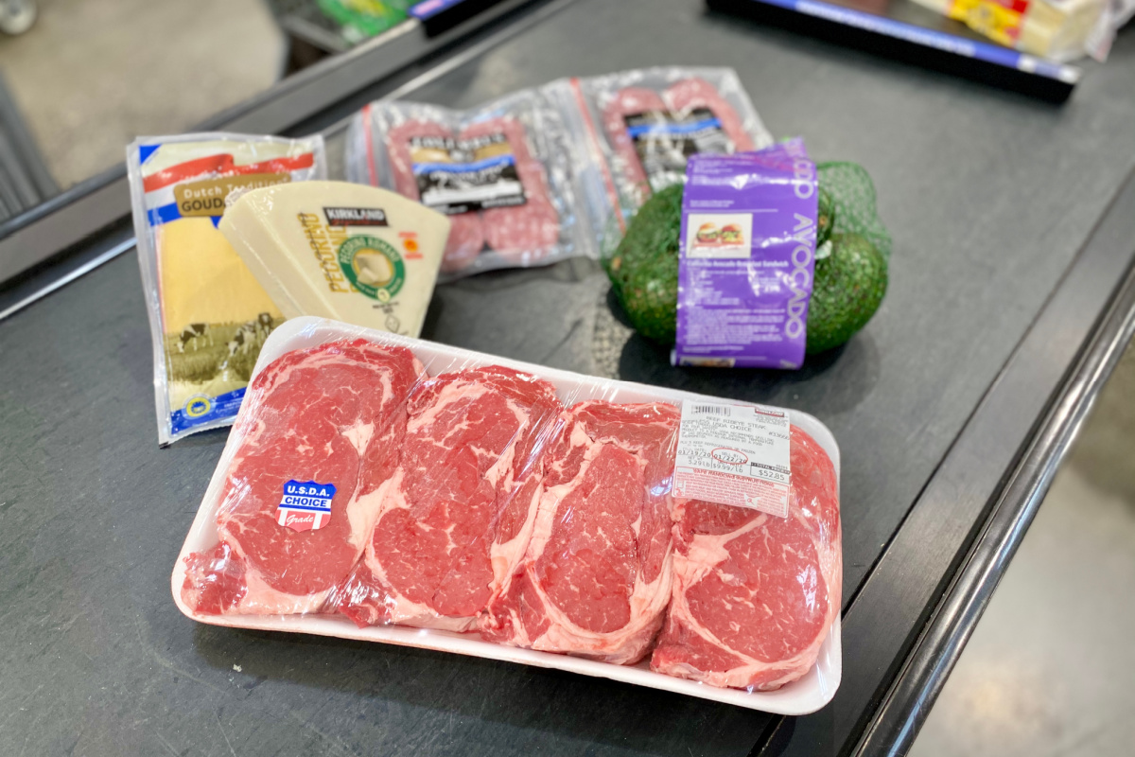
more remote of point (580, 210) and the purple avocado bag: point (580, 210)
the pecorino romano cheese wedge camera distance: 66.5 cm
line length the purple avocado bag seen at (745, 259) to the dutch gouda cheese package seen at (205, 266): 36.9 cm
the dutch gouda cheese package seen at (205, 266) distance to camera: 66.8 cm
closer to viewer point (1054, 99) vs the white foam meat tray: the white foam meat tray
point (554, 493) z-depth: 54.4 cm
